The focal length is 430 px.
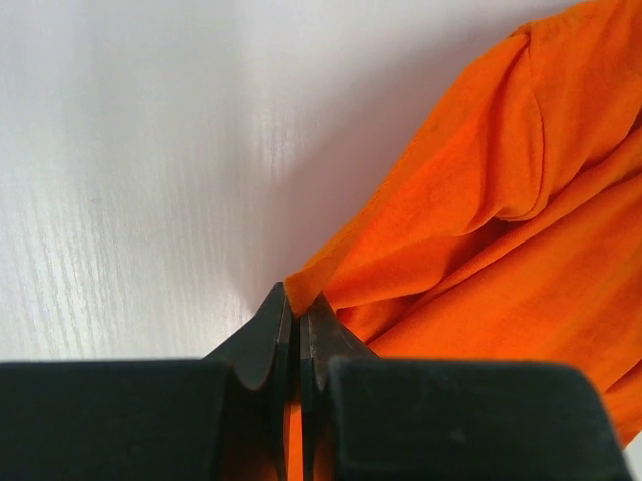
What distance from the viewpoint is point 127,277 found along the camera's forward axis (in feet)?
0.61

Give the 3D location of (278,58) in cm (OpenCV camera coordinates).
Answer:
(-1.8, -7.6, 18.0)

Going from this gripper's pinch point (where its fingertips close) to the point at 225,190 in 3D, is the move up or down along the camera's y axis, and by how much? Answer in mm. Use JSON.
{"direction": "up", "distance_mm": 40}

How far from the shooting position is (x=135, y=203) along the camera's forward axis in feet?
0.59

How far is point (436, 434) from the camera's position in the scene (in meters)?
0.03

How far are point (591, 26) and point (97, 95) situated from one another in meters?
0.21

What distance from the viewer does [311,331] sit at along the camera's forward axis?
0.10 meters

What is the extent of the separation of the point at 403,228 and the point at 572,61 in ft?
0.35

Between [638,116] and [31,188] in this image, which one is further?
[638,116]

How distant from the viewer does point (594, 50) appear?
7.76 inches

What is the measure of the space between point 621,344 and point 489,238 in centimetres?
10.4

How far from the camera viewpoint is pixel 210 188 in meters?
0.18

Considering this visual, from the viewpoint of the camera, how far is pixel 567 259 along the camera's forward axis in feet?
0.70

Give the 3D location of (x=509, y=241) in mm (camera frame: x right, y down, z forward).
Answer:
(85, 0, 201)

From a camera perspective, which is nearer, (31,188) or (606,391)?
(31,188)

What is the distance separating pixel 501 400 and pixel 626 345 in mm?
257

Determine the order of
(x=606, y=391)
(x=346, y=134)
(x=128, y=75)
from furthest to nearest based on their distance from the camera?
(x=606, y=391) > (x=346, y=134) > (x=128, y=75)

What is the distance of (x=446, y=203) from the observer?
0.613 feet

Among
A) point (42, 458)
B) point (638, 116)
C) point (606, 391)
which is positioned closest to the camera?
point (42, 458)

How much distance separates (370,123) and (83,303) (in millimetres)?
149

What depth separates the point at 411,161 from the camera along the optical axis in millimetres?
178

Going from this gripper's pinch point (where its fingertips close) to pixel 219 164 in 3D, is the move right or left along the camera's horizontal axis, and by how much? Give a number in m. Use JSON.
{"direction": "left", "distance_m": 0.034}

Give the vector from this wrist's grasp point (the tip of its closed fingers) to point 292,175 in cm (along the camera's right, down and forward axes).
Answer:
(-0.3, -4.7, 4.3)

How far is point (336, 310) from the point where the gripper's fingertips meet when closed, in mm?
39

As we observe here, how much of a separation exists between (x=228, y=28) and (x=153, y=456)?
0.582ft

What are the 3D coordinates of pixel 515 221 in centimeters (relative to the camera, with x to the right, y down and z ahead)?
(9.0, -0.9, 20.5)

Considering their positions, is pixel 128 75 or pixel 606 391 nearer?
pixel 128 75
